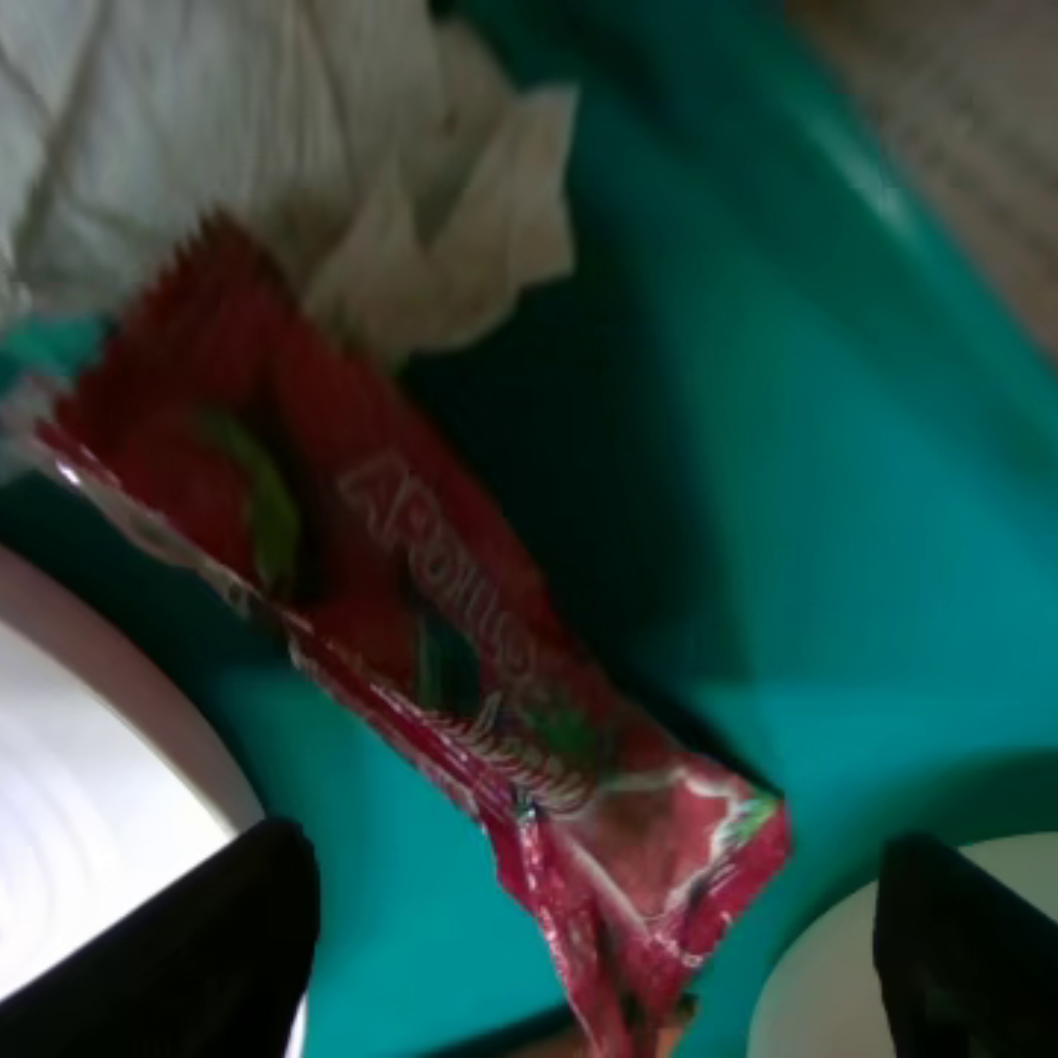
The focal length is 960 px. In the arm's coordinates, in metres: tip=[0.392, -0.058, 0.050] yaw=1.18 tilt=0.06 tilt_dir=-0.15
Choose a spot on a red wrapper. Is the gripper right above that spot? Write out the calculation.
Red wrapper: pixel (248, 445)
Going straight down, the gripper lands at: (589, 766)
Gap right in the image ≈ -0.028 m
Gap up in the image ≈ 0.045 m
Image right, in the arm's axes = (cos(yaw), sin(yaw)) = (cos(1.18), sin(1.18)) = (0.381, 0.925)
Image up, in the arm's axes = (-sin(yaw), cos(yaw)) = (-0.925, 0.381)
Move = gap right × image right + gap up × image up = -0.028 × (0.381, 0.925) + 0.045 × (-0.925, 0.381) = (-0.052, -0.009) m
New position = tip + move = (0.392, -0.058) + (-0.052, -0.009) = (0.340, -0.067) m
Length of the move = √((-0.052)² + (-0.009)²) = 0.053 m
Lined up (within 0.02 m)? 0.053 ≥ 0.02, so no
